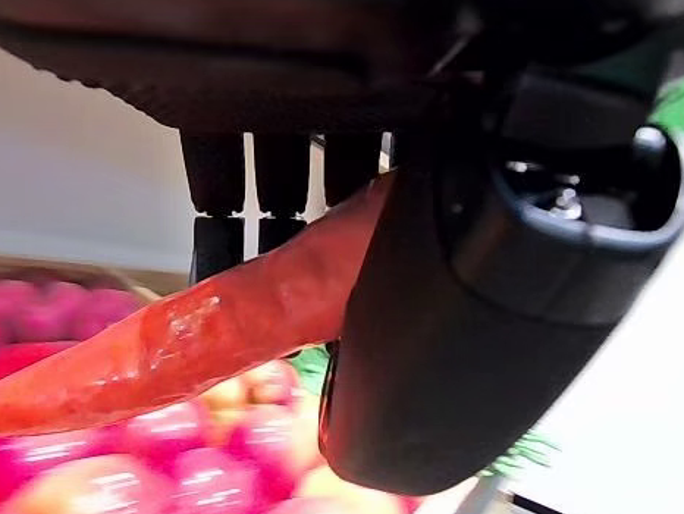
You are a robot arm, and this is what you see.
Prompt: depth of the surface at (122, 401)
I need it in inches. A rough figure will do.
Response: It's roughly 4 in from the lens.

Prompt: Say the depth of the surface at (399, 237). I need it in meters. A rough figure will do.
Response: Roughly 0.07 m from the viewpoint.

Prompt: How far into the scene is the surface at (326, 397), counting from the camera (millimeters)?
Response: 100 mm.

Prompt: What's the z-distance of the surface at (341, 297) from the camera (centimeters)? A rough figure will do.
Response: It's about 9 cm away.

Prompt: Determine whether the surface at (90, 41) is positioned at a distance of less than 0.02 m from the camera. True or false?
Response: False.

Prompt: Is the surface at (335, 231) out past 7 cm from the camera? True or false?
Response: True.

